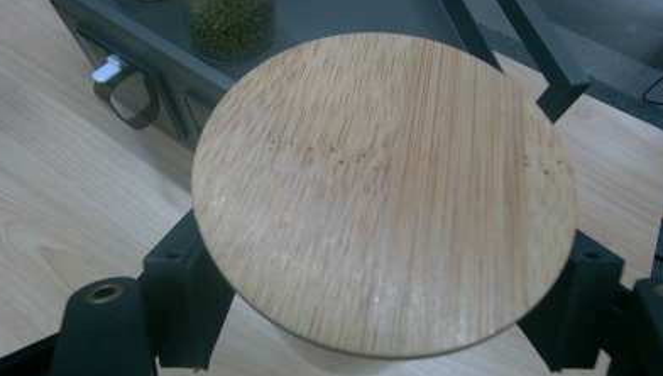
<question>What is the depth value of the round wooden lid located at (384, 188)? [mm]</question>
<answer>61</answer>
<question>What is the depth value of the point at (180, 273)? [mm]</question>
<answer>68</answer>
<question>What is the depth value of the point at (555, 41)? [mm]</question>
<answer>199</answer>
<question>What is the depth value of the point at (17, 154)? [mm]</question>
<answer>334</answer>
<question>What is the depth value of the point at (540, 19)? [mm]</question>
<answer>207</answer>
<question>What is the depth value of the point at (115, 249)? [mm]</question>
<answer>299</answer>
